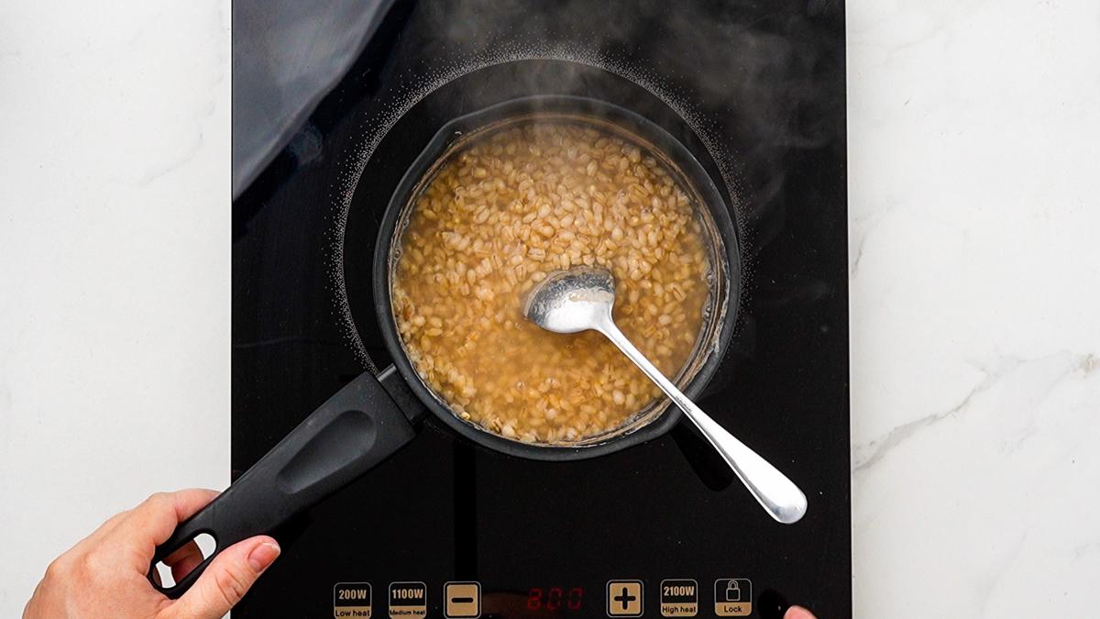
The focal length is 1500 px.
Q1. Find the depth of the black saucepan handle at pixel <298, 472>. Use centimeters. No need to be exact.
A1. Maybe 64 centimeters.

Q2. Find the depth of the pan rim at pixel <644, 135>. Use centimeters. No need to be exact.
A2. Maybe 71 centimeters.

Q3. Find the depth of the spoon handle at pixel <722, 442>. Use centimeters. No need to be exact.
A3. Maybe 66 centimeters.

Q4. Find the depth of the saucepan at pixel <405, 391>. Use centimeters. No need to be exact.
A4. Maybe 66 centimeters.

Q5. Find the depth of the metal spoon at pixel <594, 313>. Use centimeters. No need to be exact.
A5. Maybe 69 centimeters.

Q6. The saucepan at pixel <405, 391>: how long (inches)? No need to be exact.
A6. About 12 inches, I think.

